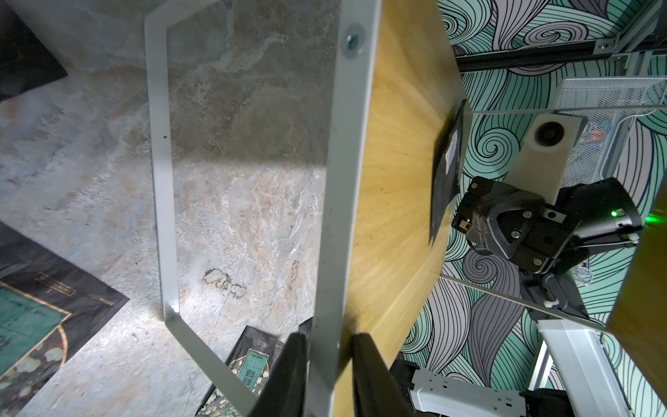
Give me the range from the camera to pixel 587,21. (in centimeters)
49.0
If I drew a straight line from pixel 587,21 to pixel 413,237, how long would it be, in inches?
28.1
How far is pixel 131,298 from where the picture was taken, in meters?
0.168
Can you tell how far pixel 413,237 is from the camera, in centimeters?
14.9
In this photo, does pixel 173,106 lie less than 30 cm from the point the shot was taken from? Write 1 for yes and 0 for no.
1
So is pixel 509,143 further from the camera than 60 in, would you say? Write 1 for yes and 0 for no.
0
